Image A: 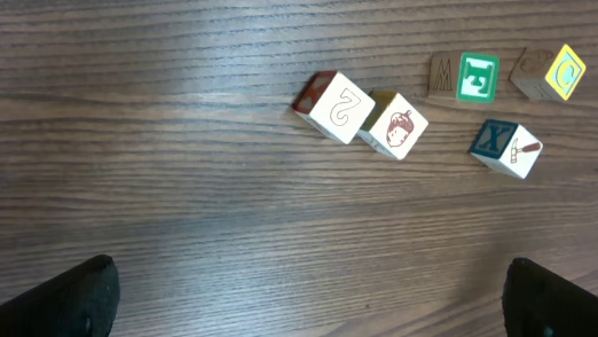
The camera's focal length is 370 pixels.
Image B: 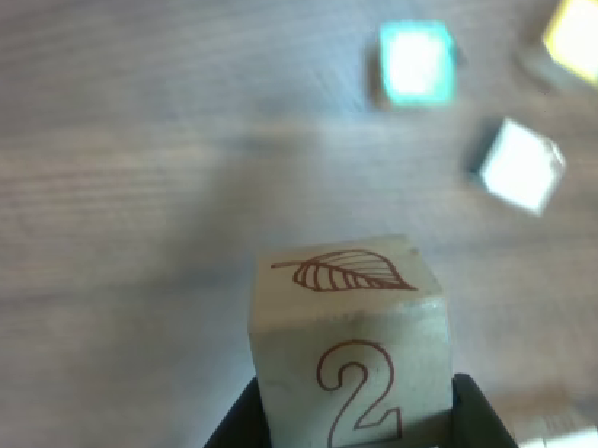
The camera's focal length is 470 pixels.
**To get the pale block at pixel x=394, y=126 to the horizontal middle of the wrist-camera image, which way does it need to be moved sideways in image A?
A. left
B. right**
A. left

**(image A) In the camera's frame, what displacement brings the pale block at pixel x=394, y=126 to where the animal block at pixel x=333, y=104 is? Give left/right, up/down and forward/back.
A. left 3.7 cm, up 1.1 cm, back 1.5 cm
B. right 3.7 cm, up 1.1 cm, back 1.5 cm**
A. left 3.7 cm, up 1.1 cm, back 1.5 cm

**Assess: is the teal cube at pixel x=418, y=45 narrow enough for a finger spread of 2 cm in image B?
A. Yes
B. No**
B. No

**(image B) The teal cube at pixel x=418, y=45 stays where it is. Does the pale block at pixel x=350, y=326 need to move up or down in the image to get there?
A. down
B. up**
B. up

